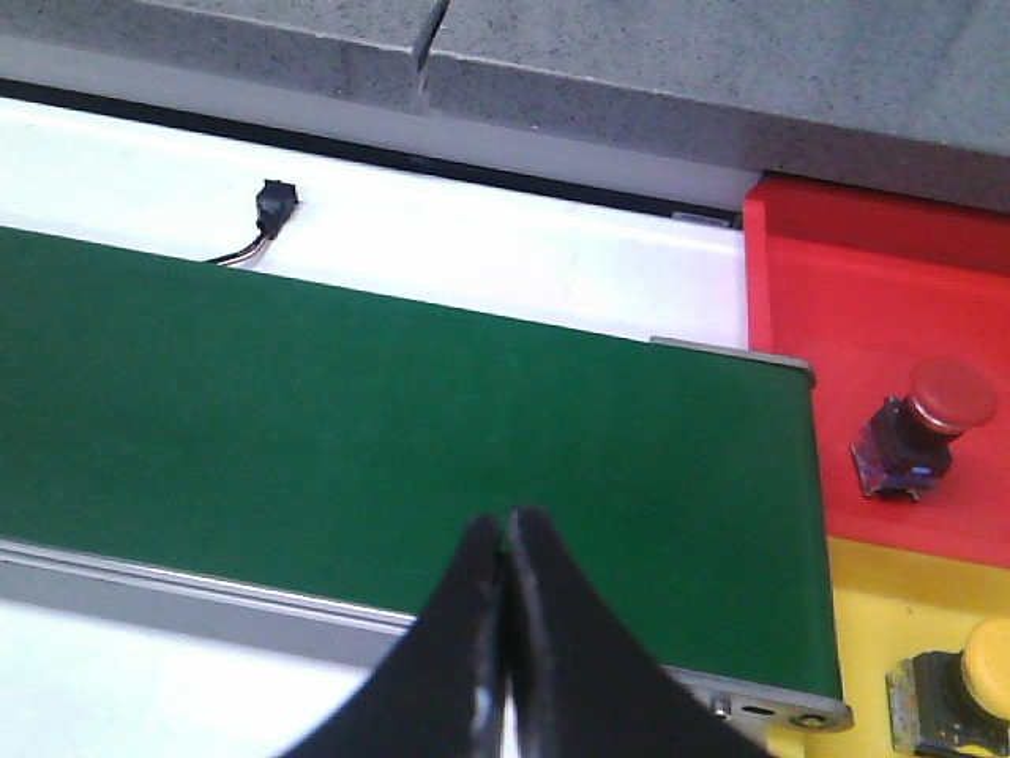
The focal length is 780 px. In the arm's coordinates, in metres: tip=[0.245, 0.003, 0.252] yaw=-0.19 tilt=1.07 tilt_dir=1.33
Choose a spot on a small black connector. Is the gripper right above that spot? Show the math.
Small black connector: at (278, 198)
Going straight down, the gripper lands: below the image
Gap right in the image ≈ -0.128 m
Gap up in the image ≈ 0.347 m
Image right, in the arm's axes = (cos(yaw), sin(yaw)) = (cos(-0.19), sin(-0.19)) = (0.982, -0.189)
Image up, in the arm's axes = (-sin(yaw), cos(yaw)) = (0.189, 0.982)
Move = gap right · image right + gap up · image up = -0.128 · (0.982, -0.189) + 0.347 · (0.189, 0.982) = (-0.060, 0.365) m
Goal = tip + move = (0.245, 0.003) + (-0.060, 0.365) = (0.185, 0.368) m
Distance to move = √((-0.060)² + 0.365²) = 0.370 m
Lined up (within 0.02 m)? 0.370 ≥ 0.02, so no
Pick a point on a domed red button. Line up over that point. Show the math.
Domed red button: at (952, 394)
Going straight down, the gripper lands: below the image
Gap right in the image ≈ 0.212 m
Gap up in the image ≈ 0.166 m
Image right, in the arm's axes = (cos(yaw), sin(yaw)) = (cos(-0.19), sin(-0.19)) = (0.982, -0.189)
Image up, in the arm's axes = (-sin(yaw), cos(yaw)) = (0.189, 0.982)
Move = gap right · image right + gap up · image up = 0.212 · (0.982, -0.189) + 0.166 · (0.189, 0.982) = (0.240, 0.123) m
Goal = tip + move = (0.245, 0.003) + (0.240, 0.123) = (0.485, 0.126) m
Distance to move = √(0.240² + 0.123²) = 0.270 m
Lined up already (within 0.02 m)? 0.270 ≥ 0.02, so no
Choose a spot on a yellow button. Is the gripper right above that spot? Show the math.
Yellow button: at (987, 648)
Going straight down, the gripper lands: below the image
Gap right in the image ≈ 0.185 m
Gap up in the image ≈ 0.053 m
Image right, in the arm's axes = (cos(yaw), sin(yaw)) = (cos(-0.19), sin(-0.19)) = (0.982, -0.189)
Image up, in the arm's axes = (-sin(yaw), cos(yaw)) = (0.189, 0.982)
Move = gap right · image right + gap up · image up = 0.185 · (0.982, -0.189) + 0.053 · (0.189, 0.982) = (0.192, 0.017) m
Goal = tip + move = (0.245, 0.003) + (0.192, 0.017) = (0.437, 0.020) m
Distance to move = √(0.192² + 0.017²) = 0.193 m
Lined up (within 0.02 m)? 0.193 ≥ 0.02, so no
